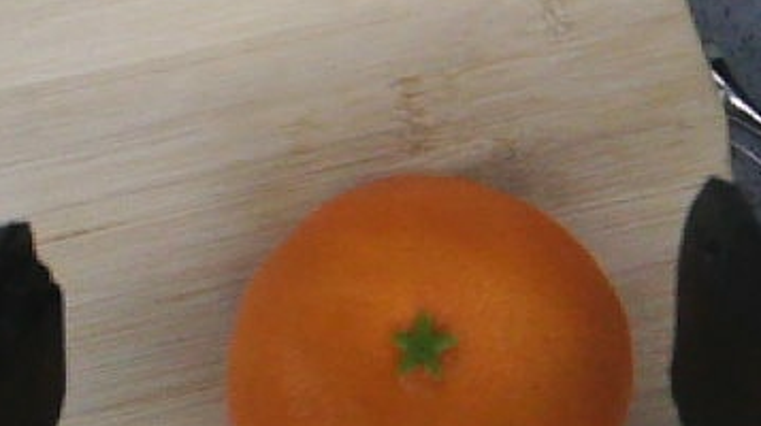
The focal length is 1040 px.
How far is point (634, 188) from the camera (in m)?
0.237
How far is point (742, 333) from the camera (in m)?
0.100
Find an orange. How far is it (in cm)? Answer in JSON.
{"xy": [429, 350], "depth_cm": 17.2}
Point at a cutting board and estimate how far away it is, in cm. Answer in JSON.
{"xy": [156, 94], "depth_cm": 24.7}
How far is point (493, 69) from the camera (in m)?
0.247
